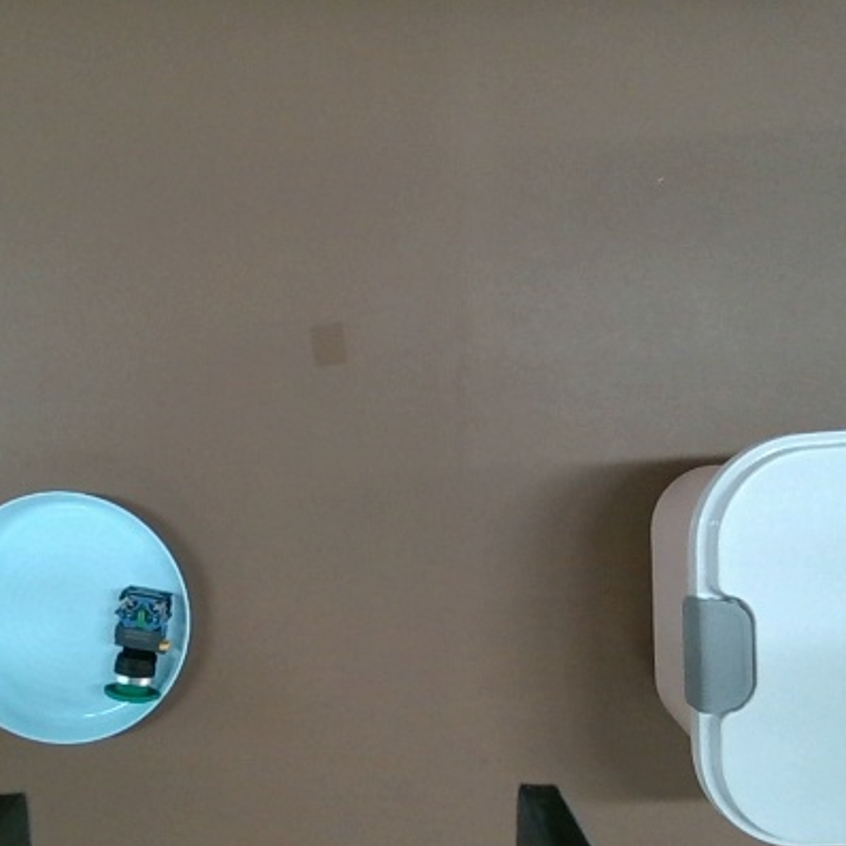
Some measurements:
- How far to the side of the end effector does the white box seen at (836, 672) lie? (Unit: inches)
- 11.4 inches to the right
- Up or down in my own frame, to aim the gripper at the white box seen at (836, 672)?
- down
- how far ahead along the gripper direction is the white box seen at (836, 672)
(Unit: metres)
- 0.283 metres
